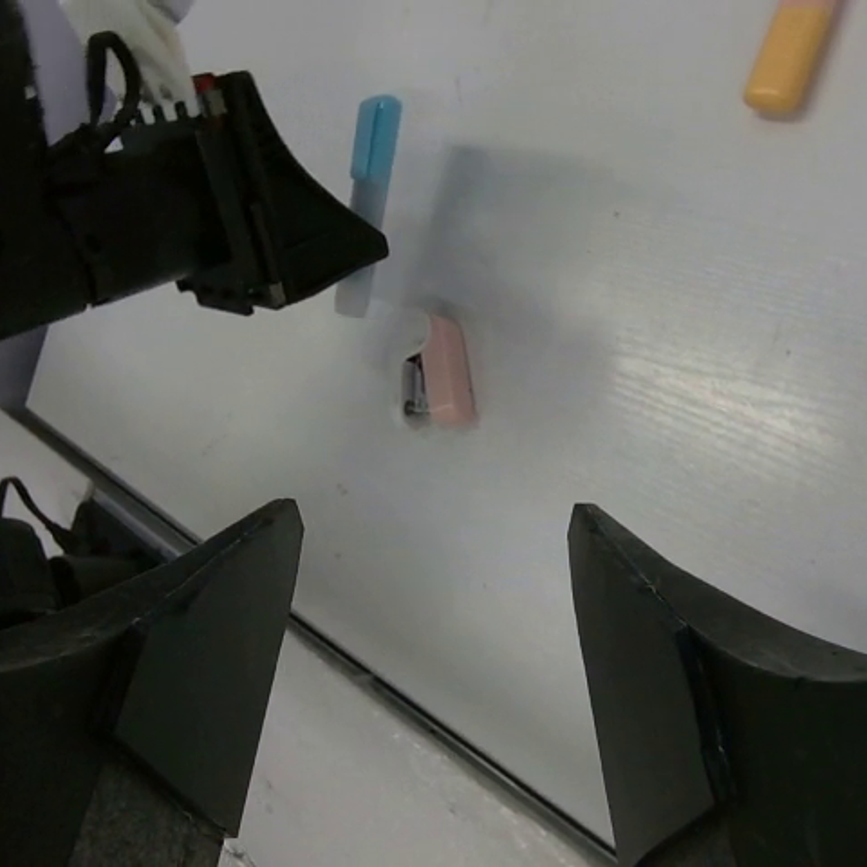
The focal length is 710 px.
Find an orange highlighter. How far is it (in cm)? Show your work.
Location: (786, 62)
Endpoints: (763, 44), (817, 64)
Apparent size = √((817 − 763)² + (64 − 44)²) = 58 px
Physical size ≈ 2.5 cm
Depth = focal length × physical size ÷ apparent size = 710 × 2.5 ÷ 58 = 30.6 cm
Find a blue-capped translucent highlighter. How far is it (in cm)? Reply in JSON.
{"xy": [380, 112], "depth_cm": 36.8}
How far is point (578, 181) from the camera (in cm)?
36.9
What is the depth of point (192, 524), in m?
0.504
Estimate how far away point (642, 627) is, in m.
0.090
